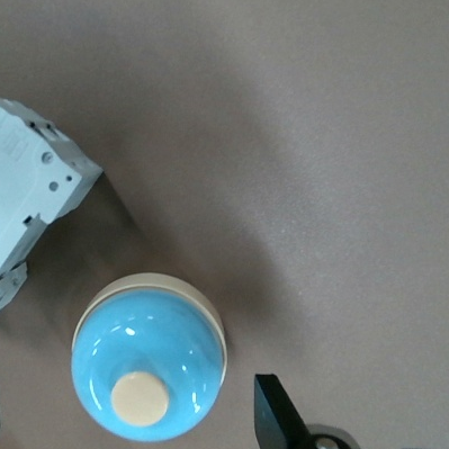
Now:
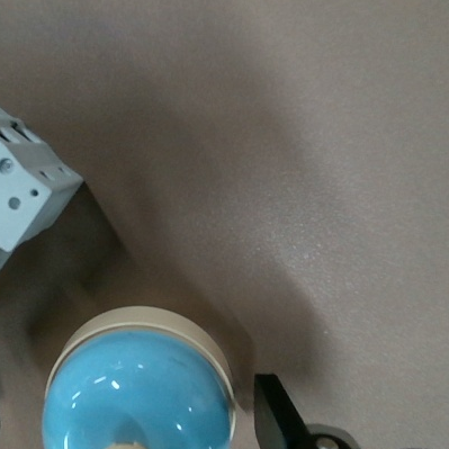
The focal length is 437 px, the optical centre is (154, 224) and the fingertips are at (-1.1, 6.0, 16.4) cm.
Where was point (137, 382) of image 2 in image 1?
[148, 329]
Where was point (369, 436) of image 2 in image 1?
[337, 379]
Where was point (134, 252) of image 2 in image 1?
[143, 229]
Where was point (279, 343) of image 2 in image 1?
[262, 303]
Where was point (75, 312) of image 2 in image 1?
[96, 278]
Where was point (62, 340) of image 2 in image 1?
[85, 302]
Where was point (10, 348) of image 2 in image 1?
[43, 308]
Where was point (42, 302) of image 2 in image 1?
[68, 271]
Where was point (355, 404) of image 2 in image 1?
[325, 353]
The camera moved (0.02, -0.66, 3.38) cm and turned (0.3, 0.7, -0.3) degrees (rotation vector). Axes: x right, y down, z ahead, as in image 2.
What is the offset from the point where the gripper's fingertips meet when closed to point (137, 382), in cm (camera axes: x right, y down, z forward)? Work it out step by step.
In image 1: (148, 329)
Lens distortion: small
Without the rotation = (148, 329) rotated by (-0.3, -0.7, 0.3) degrees = (142, 331)
Shift in y = 331 - 382 = -51 px
Pixels from centre = 331 - 224 = 107 px
Depth = (focal length * move down - pixels from centre * move ahead) / shift = (437 * (-0.66) - 107 * 3.38) / (-51) = (-288.42 - 361.66) / (-51) = -650.08 / (-51) = 12.7 cm
Right of the camera = (x - centre x) * depth / focal length = (137 - 154) * 12.7 / 437 = -0.5 cm
Down from the camera = (y - centre y) * depth / focal length = (382 - 224) * 12.7 / 437 = 4.6 cm
Offset = (right, down, depth) - fingertips = (-0.5, 4.6, 12.7) - (-1.1, 6.0, 16.4) = (0.6, -1.4, -3.7) cm
Between the fingers? maybe
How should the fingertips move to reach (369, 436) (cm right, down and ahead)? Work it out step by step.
In image 1: (337, 379)
Lens distortion: small
Without the rotation = (337, 379) rotated by (-0.3, -0.7, 0.3) degrees = (330, 382)
Shift in y = 382 - 436 = -54 px
Pixels from centre = 382 - 224 = 158 px
Depth = (focal length * move down - pixels from centre * move ahead) / shift = (437 * (-0.66) - 158 * 3.38) / (-54) = (-288.42 - 534.04) / (-54) = -822.46 / (-54) = 15.2 cm
Right of the camera ~ 7.6 cm
Down from the camera ~ 7.5 cm
Offset = (right, down, depth) - fingertips = (7.6, 7.5, 15.2) - (-1.1, 6.0, 16.4) = (8.7, 1.5, -1.2) cm
Between the fingers? no
